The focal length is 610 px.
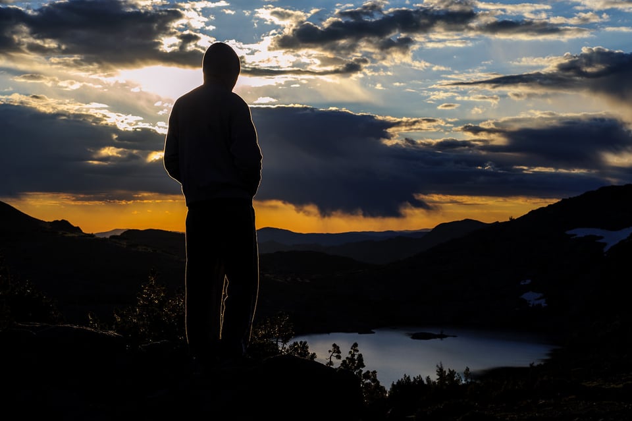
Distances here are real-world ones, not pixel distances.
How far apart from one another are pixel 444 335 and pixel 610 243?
84.7 feet

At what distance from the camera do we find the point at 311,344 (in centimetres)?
4825

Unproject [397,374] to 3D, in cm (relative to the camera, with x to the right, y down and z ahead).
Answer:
(482, 972, 3612)

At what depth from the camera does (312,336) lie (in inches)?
2223

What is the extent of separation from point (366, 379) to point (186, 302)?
17.5ft

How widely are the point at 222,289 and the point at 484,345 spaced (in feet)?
162

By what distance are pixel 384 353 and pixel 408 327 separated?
67.0ft

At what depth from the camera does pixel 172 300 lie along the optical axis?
11703mm

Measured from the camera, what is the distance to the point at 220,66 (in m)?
6.51

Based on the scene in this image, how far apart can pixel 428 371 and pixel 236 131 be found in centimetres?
3436

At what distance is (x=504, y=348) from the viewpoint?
5069cm

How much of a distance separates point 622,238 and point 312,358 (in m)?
69.8

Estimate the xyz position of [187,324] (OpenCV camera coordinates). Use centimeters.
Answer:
(-134, 118, 632)

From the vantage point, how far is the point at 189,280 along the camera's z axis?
6.33 metres

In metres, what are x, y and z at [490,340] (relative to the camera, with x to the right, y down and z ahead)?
(15.79, 11.82, 55.22)

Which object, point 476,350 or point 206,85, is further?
point 476,350

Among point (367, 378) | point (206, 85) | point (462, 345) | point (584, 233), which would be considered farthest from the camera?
point (584, 233)

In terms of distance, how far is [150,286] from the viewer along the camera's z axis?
1179 centimetres

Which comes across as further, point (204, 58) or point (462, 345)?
point (462, 345)

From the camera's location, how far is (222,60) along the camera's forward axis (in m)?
6.50

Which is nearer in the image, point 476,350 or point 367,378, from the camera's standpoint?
point 367,378

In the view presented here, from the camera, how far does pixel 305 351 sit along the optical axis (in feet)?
33.8

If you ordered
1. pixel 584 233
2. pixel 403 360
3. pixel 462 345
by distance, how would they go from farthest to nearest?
pixel 584 233
pixel 462 345
pixel 403 360
